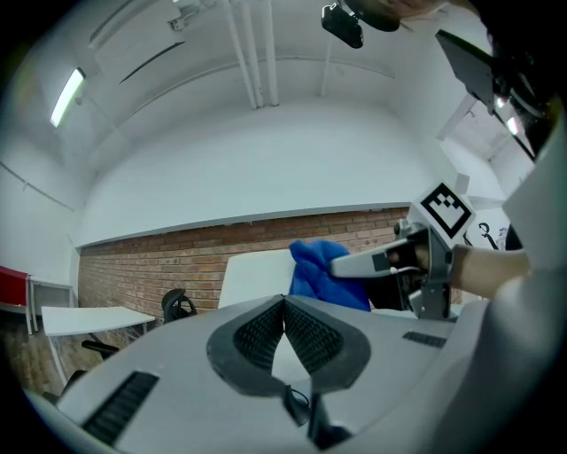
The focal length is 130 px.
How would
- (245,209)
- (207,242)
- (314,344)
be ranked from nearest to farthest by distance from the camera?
(314,344) < (245,209) < (207,242)

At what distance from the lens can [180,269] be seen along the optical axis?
84.5cm

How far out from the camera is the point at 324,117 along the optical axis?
1134 millimetres

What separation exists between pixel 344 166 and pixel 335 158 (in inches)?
3.86

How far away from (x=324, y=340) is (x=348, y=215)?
3.232 ft

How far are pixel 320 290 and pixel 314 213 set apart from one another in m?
0.729

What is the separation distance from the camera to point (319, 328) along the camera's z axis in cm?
6.9

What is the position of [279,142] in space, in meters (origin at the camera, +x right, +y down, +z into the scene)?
(-0.028, -0.719, 1.010)

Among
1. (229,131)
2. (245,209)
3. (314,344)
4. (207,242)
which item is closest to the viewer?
(314,344)

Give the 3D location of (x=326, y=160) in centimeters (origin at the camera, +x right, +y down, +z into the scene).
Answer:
(33.1, -51.6, 92.6)

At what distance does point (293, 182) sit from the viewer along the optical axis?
0.867m

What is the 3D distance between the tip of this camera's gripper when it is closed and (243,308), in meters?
0.044

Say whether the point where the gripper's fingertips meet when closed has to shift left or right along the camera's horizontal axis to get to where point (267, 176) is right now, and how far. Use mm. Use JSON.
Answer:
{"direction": "left", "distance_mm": 112}

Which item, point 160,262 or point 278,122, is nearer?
point 160,262

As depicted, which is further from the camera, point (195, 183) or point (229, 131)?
point (229, 131)

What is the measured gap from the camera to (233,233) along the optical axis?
0.916 meters

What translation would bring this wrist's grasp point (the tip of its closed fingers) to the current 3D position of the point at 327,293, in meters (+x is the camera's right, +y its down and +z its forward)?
(0.050, 0.032, 0.050)

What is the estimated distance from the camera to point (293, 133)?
104.5 centimetres

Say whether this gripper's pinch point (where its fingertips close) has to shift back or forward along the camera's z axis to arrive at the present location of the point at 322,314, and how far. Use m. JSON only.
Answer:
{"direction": "back", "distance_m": 0.035}

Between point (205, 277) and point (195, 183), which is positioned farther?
point (195, 183)

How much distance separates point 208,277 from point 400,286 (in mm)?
996

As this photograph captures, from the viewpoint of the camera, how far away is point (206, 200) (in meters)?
0.854

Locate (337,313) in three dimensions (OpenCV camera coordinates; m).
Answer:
(0.036, 0.056, 0.075)

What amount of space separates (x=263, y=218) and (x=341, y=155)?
0.791 meters

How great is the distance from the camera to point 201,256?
34.28 inches

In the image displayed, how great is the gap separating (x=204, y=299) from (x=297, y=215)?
2.809ft

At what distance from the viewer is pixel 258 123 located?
44.29 inches
